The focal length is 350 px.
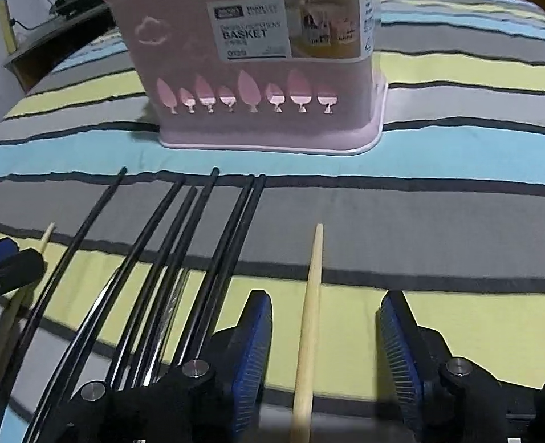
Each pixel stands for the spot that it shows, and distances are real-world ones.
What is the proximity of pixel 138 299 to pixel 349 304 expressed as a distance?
9.4cm

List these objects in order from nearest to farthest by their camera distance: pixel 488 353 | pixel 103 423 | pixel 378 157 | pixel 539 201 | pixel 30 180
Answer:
pixel 103 423
pixel 488 353
pixel 539 201
pixel 378 157
pixel 30 180

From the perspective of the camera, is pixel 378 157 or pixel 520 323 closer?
pixel 520 323

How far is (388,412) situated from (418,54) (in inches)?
9.83

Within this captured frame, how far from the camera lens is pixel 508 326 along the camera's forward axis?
10.5 cm

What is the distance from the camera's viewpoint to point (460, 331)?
110 millimetres

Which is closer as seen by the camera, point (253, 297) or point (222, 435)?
point (222, 435)

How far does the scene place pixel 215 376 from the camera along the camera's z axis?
8.0 centimetres

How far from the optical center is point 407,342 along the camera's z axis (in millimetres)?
86

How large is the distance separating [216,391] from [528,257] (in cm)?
12.9

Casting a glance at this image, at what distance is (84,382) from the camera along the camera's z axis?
0.131 meters

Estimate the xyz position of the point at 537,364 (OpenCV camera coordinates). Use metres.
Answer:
(0.094, 0.054, 0.093)

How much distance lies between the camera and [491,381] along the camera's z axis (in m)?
0.064

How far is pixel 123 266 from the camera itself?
0.541ft

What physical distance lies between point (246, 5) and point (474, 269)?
14.9 cm

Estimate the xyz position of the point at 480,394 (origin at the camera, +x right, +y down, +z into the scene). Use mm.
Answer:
(44, 39, 61)

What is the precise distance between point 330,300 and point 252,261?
39 millimetres

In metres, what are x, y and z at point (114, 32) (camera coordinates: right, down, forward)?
(-0.286, -0.319, 0.501)

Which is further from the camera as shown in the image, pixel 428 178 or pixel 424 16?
pixel 424 16

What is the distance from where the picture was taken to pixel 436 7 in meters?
0.312

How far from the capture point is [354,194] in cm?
16.2

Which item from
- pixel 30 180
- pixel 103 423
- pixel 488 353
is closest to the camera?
pixel 103 423

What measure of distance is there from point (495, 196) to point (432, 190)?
1.25 inches
